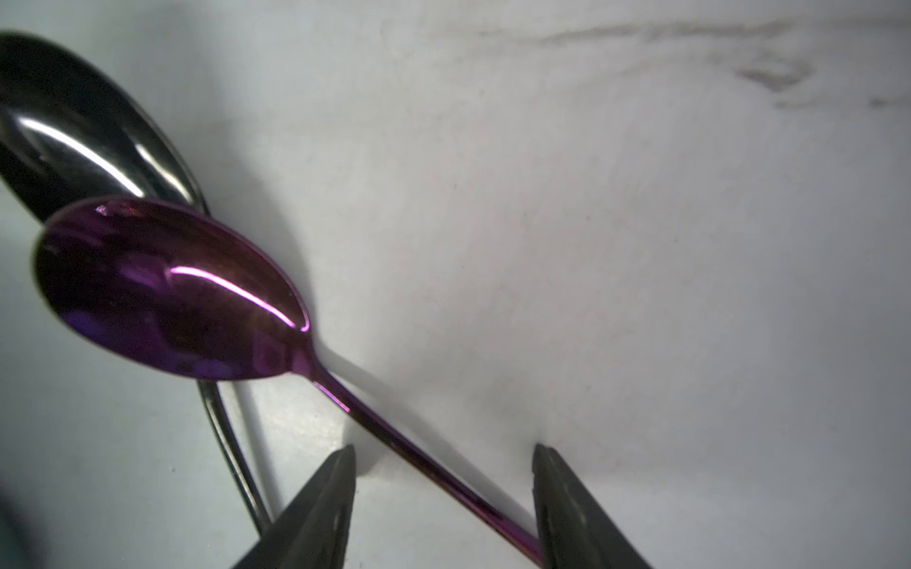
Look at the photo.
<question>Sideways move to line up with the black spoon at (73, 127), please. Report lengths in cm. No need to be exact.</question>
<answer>Left 8 cm.</answer>
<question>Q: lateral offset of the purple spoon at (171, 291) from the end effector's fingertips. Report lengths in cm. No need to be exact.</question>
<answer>Left 6 cm.</answer>
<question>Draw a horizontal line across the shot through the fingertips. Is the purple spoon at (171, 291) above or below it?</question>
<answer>Above.</answer>
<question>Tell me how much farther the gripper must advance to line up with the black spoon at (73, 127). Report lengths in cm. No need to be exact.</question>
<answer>1 cm.</answer>
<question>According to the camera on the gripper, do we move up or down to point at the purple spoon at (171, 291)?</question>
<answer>Up.</answer>
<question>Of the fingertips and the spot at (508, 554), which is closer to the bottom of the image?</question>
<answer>The spot at (508, 554).</answer>
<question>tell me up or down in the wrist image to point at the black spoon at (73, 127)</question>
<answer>Up.</answer>
